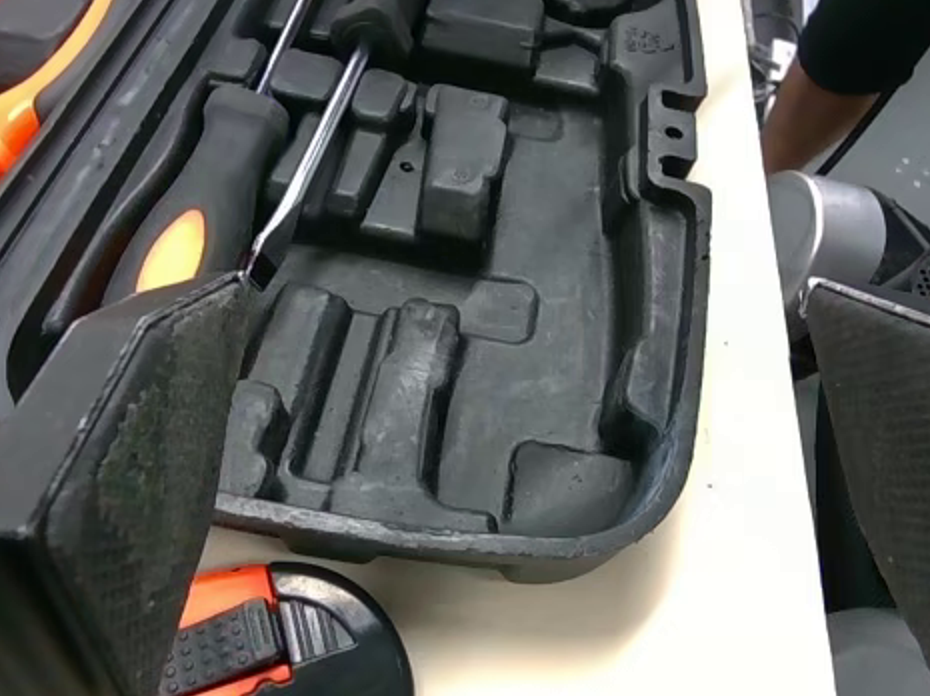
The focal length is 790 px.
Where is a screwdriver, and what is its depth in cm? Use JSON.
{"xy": [197, 229], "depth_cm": 18.1}
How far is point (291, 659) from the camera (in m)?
0.15
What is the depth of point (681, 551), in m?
0.18
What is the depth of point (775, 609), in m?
0.18
